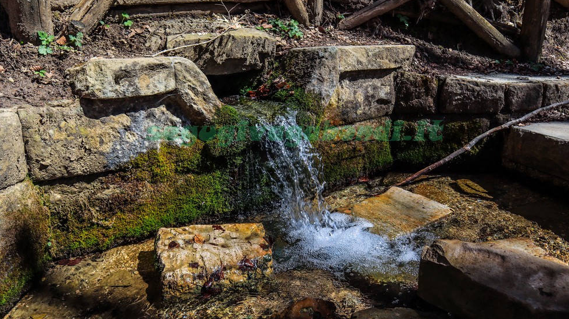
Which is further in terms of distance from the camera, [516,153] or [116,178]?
[516,153]

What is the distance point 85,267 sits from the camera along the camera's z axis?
2.59 m

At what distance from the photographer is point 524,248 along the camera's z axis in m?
2.60

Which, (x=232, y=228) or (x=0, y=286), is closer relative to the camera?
(x=0, y=286)

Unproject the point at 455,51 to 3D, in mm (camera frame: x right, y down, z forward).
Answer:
(2296, -1445, 5006)

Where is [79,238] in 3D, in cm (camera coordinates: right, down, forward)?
(-144, 56, 266)

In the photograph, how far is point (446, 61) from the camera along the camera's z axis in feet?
16.0

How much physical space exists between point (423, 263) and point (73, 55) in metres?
3.10

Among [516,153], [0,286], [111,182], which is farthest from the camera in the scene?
[516,153]

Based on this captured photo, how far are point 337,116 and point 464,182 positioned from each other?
149 centimetres

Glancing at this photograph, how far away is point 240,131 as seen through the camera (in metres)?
3.03

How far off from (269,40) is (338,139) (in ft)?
3.81

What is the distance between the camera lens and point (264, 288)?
2.38 meters

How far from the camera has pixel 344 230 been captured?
3.05m

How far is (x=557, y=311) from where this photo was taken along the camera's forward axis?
5.09ft

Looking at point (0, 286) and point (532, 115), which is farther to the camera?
point (532, 115)

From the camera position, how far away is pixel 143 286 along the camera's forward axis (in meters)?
2.43

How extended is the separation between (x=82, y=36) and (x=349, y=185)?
2859 mm

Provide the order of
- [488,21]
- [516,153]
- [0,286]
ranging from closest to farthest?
[0,286] < [516,153] < [488,21]

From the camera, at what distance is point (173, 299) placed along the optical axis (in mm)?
2272

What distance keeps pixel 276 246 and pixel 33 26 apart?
2638 mm

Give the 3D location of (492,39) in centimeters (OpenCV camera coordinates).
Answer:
(279, -161, 501)

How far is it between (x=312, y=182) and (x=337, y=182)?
0.46 m
